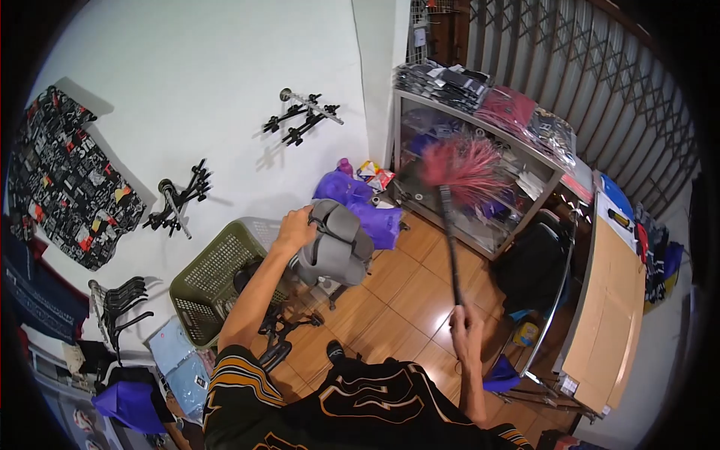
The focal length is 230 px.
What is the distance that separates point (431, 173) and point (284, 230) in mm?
341

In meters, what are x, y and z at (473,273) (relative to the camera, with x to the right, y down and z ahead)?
(0.909, 0.330, 1.589)

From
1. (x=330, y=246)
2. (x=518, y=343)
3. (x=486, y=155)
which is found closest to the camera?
(x=486, y=155)

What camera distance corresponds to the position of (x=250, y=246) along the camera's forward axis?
115.8 centimetres

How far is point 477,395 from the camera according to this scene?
1.102 ft

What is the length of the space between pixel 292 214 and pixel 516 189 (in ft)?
4.418

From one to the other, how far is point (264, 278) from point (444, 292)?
1424 mm

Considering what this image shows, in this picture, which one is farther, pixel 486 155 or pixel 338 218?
pixel 338 218

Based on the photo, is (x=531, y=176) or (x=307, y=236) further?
(x=531, y=176)

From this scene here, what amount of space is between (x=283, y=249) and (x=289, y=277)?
4.383 feet

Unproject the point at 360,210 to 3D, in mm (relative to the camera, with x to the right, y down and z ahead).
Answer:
(24, -105, 1213)

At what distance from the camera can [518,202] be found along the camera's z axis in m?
1.217

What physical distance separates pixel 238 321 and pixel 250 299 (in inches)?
2.06

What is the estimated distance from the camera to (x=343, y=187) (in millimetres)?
1268

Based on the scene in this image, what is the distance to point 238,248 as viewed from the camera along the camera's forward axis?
3.786ft

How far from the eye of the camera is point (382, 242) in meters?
1.260

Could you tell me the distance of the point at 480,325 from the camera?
1.282ft

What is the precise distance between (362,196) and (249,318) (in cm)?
108.0

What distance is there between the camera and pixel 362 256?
0.711 metres

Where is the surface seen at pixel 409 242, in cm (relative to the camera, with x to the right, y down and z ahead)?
(42.3, 9.1, 179.2)

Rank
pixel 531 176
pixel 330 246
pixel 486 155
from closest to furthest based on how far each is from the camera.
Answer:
pixel 486 155 → pixel 330 246 → pixel 531 176

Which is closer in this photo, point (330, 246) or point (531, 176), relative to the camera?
point (330, 246)

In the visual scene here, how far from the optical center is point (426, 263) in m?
1.707
